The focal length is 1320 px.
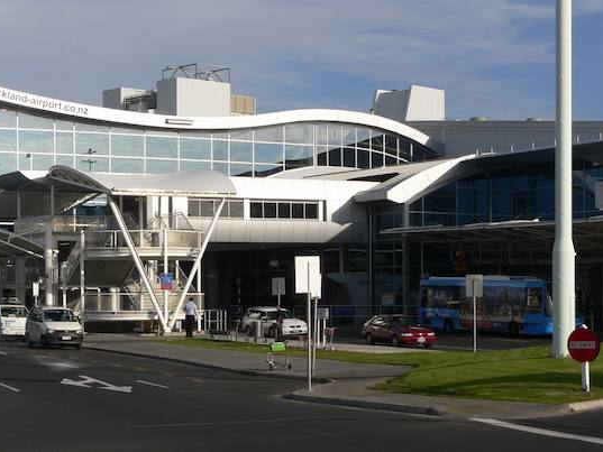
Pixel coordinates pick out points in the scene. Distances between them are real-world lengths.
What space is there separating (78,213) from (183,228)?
1004 cm

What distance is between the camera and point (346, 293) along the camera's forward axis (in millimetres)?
70454

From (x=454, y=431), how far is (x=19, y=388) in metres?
12.7

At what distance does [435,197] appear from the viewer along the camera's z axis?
6836 cm

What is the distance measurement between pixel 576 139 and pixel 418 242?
11649 millimetres

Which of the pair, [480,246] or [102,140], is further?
[102,140]

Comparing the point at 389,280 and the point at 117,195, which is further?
the point at 389,280

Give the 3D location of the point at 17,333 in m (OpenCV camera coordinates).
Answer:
(-11.31, 4.29, 52.40)

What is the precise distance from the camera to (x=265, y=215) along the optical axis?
66.7 m

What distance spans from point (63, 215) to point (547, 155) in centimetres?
2337

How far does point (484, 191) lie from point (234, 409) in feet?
161

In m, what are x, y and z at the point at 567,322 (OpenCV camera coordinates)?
(5.38, 1.95, 26.72)

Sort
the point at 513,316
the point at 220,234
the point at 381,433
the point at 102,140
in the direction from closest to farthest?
the point at 381,433 < the point at 513,316 < the point at 220,234 < the point at 102,140

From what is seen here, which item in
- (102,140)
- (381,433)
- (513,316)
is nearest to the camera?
(381,433)

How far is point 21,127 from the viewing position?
7540 centimetres

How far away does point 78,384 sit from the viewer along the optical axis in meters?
29.2

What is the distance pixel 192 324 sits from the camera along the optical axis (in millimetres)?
53473

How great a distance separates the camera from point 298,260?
27625 mm

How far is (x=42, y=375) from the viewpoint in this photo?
32.3 meters

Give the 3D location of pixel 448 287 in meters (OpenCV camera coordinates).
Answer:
(6.46, 2.71, 57.98)

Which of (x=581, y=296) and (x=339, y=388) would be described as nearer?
(x=339, y=388)

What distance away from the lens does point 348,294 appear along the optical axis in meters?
70.3

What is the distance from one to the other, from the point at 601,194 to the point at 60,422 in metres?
34.2
